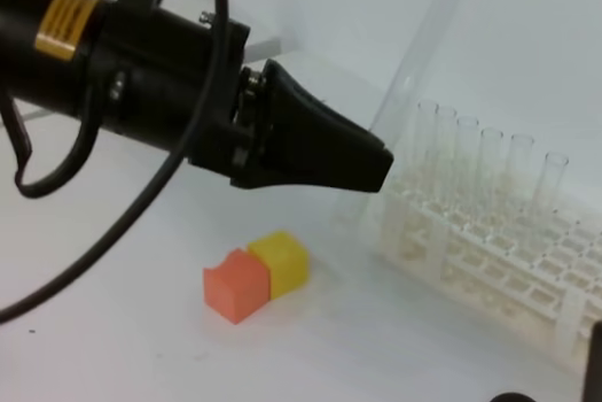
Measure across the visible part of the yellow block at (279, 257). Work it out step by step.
Physical size ≈ 5.0 cm
Endpoints: (269, 234), (295, 289)
Size in the image = √((295 − 269)² + (289 − 234)²) = 61 px
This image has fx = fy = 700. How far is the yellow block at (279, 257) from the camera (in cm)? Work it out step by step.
Distance = focal length × physical size ÷ size in the image = 700 × 5.0 ÷ 61 = 57.4 cm
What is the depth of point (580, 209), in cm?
69.8
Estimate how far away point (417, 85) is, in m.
0.850
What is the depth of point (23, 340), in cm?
50.8
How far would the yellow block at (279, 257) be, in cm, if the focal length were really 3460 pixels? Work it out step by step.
Distance = focal length × physical size ÷ size in the image = 3460 × 5.0 ÷ 61 = 283.6 cm
